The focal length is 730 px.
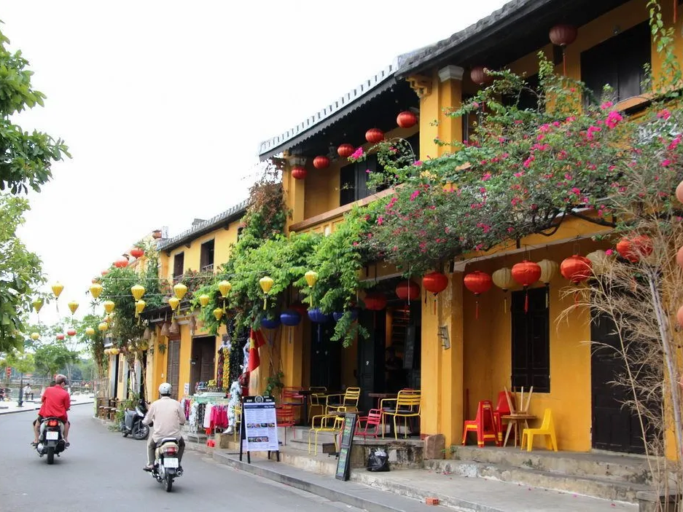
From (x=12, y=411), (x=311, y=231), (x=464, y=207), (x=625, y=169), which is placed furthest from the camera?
(x=12, y=411)

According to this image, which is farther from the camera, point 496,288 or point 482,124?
point 496,288

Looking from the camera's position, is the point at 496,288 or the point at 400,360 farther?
the point at 400,360

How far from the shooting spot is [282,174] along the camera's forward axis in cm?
1915

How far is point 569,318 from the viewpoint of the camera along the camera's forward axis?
12459 millimetres

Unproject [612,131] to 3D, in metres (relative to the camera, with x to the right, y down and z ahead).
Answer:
(3.25, -1.49, 8.80)

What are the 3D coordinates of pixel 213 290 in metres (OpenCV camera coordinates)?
(-3.15, 0.84, 17.99)

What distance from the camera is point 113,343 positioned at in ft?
97.8

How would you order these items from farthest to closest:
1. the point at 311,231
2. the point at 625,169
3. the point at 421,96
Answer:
the point at 311,231 → the point at 421,96 → the point at 625,169

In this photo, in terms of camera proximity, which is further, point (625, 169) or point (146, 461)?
point (146, 461)

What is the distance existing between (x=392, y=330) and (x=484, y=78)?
684 cm

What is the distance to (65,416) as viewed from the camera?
14426 mm

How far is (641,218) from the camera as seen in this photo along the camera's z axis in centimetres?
812

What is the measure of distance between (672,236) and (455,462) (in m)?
5.88

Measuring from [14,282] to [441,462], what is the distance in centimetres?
741

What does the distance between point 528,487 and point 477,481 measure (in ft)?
2.92

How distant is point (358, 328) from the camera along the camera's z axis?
46.6 ft

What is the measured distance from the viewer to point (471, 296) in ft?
44.8

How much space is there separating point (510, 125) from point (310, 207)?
360 inches

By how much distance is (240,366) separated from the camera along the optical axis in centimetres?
1993

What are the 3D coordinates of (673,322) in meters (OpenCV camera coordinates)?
(3.51, 0.70, 7.75)

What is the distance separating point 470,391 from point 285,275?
4.50 m

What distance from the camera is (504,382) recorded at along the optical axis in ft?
44.7
